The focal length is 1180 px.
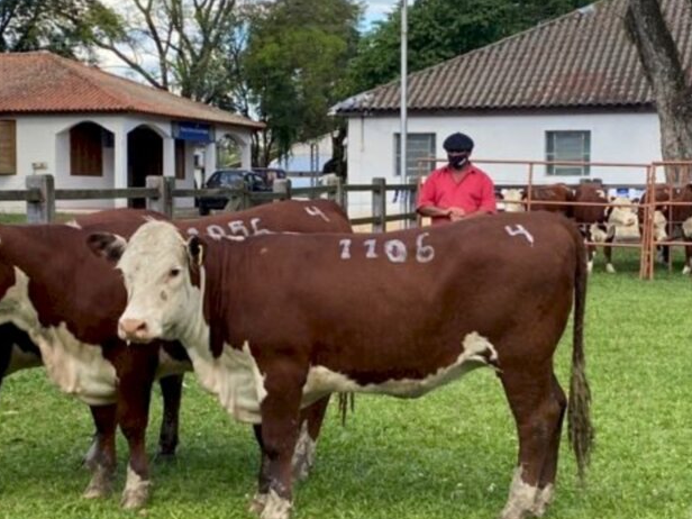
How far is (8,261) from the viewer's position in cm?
544

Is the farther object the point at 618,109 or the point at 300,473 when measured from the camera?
the point at 618,109

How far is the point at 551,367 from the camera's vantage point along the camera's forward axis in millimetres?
5306

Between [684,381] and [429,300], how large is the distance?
417 centimetres

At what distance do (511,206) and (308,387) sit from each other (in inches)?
564

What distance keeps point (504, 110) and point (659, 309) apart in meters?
15.4

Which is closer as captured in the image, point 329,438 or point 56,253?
point 56,253

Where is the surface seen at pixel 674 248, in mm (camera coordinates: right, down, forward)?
(5808, -186, 20962)

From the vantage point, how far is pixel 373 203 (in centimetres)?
1769

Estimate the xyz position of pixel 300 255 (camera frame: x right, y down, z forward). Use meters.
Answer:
(-0.21, -0.02, 5.33)

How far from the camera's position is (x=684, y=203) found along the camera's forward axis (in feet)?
56.0

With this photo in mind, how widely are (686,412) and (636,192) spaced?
717 inches

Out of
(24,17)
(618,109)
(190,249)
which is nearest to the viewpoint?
(190,249)

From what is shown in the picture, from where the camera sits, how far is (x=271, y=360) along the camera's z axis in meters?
5.17

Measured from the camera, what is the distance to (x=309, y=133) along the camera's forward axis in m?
54.5

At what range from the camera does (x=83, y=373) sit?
556 cm

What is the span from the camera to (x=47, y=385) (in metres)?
8.64

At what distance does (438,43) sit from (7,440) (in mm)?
35740

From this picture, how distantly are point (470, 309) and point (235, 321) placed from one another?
3.42 ft

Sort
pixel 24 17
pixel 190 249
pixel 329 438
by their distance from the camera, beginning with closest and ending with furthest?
pixel 190 249
pixel 329 438
pixel 24 17

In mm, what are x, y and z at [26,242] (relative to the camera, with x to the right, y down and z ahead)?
(-1516, -83, 5544)

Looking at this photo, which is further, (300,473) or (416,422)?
(416,422)

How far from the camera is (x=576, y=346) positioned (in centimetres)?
553
